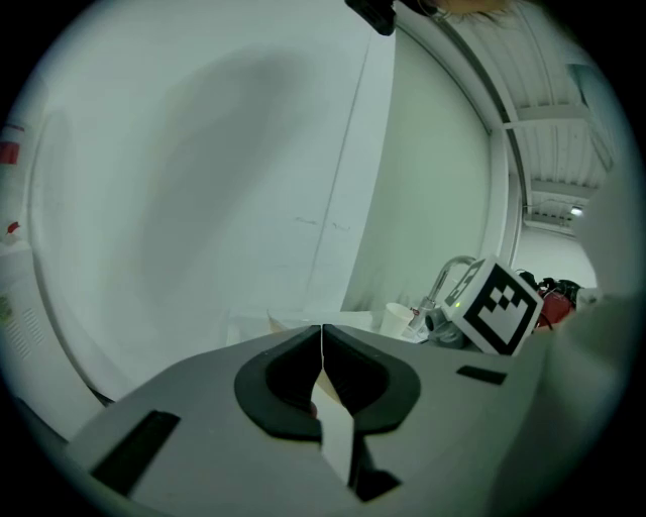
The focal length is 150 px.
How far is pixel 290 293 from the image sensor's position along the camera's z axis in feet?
0.97

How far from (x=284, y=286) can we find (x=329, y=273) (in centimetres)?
9.7

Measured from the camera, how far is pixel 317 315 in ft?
1.06

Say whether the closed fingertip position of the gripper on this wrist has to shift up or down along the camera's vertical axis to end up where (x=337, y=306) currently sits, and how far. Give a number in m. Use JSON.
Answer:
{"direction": "down", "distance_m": 0.063}

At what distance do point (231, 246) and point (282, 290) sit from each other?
0.12 m

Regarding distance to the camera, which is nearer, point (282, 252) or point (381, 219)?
point (282, 252)

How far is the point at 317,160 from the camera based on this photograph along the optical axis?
25.4 centimetres

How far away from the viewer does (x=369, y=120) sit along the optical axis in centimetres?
26.5

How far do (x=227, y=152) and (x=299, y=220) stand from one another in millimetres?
171

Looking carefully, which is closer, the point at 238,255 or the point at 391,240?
the point at 238,255

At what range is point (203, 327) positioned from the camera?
0.795 feet

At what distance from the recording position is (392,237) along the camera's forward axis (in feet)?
1.81

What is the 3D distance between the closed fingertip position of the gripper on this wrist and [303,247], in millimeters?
194

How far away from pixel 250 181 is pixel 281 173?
53 millimetres

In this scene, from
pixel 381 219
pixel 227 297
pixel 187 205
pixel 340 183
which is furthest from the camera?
pixel 381 219

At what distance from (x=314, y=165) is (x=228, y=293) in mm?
284

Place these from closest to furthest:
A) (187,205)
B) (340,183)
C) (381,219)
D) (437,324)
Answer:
(437,324) → (187,205) → (340,183) → (381,219)

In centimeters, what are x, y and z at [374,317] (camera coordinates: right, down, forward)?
(13.6, 15.8, 36.8)

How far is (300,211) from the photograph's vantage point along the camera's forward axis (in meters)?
0.27

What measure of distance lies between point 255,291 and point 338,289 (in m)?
0.17

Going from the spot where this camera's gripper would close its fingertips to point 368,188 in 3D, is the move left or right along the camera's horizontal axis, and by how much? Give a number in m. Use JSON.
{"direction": "right", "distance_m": 0.092}

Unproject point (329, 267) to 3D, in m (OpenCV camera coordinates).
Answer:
(0.015, 0.021, 0.314)

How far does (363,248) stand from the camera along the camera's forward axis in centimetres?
51.5

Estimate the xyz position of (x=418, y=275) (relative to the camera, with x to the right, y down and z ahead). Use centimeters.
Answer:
(46.8, 9.0, 66.7)

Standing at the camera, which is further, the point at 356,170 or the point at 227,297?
the point at 356,170

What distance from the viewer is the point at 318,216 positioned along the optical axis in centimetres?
28.1

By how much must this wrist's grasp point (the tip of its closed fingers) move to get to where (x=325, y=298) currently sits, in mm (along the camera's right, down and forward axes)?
(-1, 39, 218)
